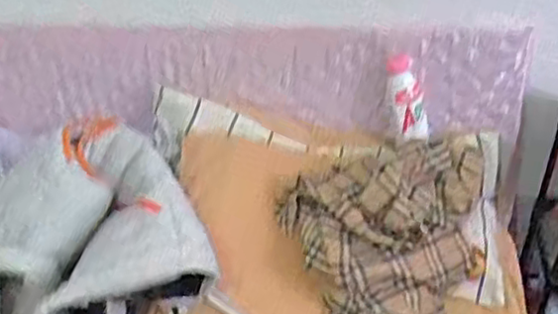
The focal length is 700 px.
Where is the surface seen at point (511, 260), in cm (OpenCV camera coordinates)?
(40.0, 17.7, 117.4)

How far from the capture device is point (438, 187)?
1120mm

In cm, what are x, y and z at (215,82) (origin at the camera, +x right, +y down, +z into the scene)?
(-11.4, -13.4, 128.6)

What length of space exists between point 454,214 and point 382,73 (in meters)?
0.267

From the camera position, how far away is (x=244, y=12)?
121.9cm

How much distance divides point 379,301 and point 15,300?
57.9 cm

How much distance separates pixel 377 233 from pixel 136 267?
364mm

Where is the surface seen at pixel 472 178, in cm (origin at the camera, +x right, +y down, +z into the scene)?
(32.0, 3.6, 114.4)

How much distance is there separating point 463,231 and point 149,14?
666 millimetres

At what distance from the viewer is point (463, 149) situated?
1.159m

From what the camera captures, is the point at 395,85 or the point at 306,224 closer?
the point at 306,224

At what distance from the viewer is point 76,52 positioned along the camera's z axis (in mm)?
1299

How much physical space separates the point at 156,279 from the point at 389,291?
35.3 cm

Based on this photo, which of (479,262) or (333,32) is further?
(333,32)

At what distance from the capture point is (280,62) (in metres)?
1.217

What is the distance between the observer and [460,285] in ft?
3.669

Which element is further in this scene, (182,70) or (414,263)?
(182,70)

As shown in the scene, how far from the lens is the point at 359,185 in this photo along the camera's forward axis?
3.623 ft

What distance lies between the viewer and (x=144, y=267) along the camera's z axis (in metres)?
1.014

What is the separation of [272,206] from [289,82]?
0.222 metres

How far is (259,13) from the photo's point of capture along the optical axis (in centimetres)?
123.2
